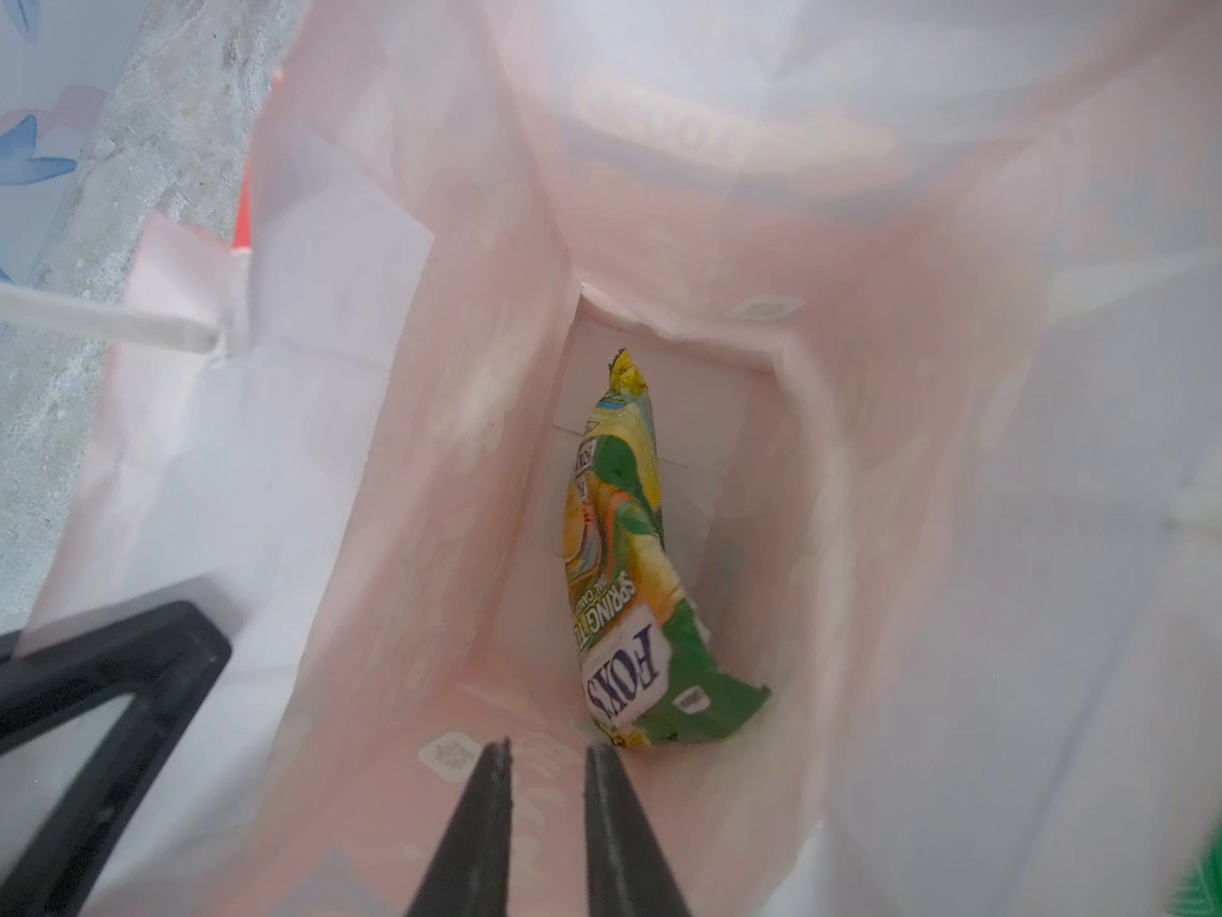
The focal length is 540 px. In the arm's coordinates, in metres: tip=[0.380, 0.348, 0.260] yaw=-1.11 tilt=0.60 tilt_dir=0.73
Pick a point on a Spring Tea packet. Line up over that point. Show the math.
Spring Tea packet: at (639, 641)
Going straight down, the gripper lands at: (599, 629)
Gap right in the picture ≈ 0.017 m
Gap up in the picture ≈ 0.000 m
Picture right, in the arm's axes = (cos(yaw), sin(yaw)) = (cos(-1.11), sin(-1.11)) = (0.445, -0.896)
Picture up, in the arm's axes = (-sin(yaw), cos(yaw)) = (0.896, 0.445)
Move = gap right × picture right + gap up × picture up = 0.017 × (0.445, -0.896) + 0.000 × (0.896, 0.445) = (0.008, -0.015) m
Goal = tip + move = (0.380, 0.348) + (0.008, -0.015) = (0.388, 0.333) m
Length of the move = √(0.008² + (-0.015)²) = 0.017 m
Lined up to begin with (within 0.02 m)? 0.017 < 0.02, so yes
